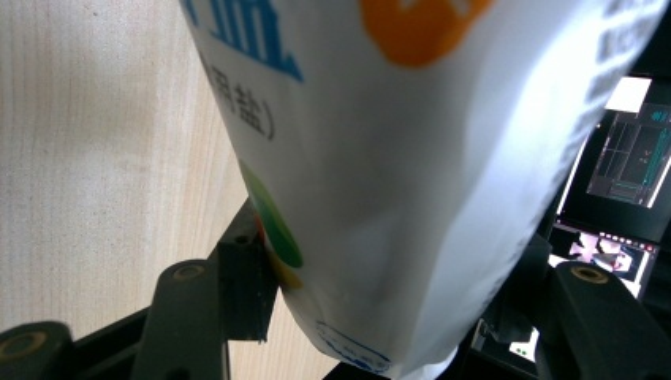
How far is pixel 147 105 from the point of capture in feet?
0.507

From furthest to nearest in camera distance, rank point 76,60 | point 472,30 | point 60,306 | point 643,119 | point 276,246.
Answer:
point 643,119 > point 60,306 > point 76,60 > point 276,246 > point 472,30

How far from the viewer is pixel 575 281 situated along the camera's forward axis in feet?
0.222

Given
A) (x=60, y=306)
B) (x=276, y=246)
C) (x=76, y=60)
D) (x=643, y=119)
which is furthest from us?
(x=643, y=119)

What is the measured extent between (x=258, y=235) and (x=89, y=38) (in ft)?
0.369

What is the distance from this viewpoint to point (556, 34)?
0.035 meters

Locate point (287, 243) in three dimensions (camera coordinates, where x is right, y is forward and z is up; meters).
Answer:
(-0.009, 0.066, -0.010)

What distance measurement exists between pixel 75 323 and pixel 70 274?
0.084ft

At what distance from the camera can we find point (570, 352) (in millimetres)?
65

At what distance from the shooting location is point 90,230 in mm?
150

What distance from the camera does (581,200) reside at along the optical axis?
39.99 inches

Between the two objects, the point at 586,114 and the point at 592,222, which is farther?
the point at 592,222

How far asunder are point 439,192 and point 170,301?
0.050 meters

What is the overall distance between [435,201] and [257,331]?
0.179 ft

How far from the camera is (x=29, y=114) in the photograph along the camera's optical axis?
0.121 meters

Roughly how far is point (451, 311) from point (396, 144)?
0.041 meters

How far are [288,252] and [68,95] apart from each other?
12.1cm

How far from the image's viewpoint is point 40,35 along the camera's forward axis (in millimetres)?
118

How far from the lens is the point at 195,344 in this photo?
0.052 m

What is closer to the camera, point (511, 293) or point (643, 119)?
point (511, 293)

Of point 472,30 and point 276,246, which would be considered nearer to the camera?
point 472,30

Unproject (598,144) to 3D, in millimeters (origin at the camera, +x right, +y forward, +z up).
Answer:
(779, 1007, 132)

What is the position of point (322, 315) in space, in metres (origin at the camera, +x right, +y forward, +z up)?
(-0.003, 0.075, -0.028)
